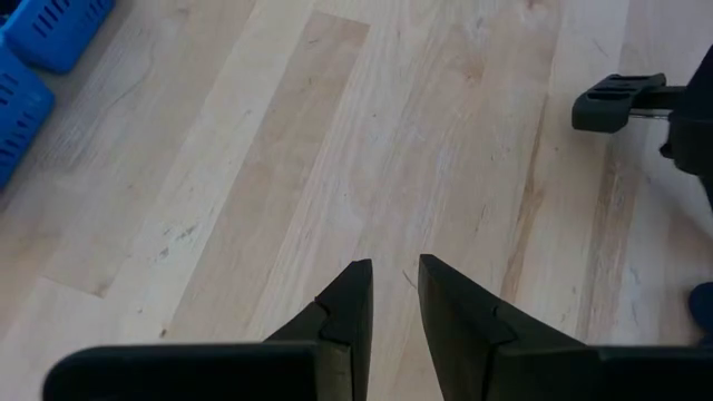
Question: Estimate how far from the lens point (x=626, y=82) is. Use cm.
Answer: The depth is 22.2 centimeters.

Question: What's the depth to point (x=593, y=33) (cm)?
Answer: About 27.3 centimeters.

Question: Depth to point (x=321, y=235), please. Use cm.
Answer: Roughly 23.3 centimeters.

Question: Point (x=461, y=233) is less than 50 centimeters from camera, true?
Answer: Yep

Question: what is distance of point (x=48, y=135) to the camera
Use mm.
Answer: Its depth is about 257 millimeters.

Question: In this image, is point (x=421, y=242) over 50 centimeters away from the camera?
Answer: Nope

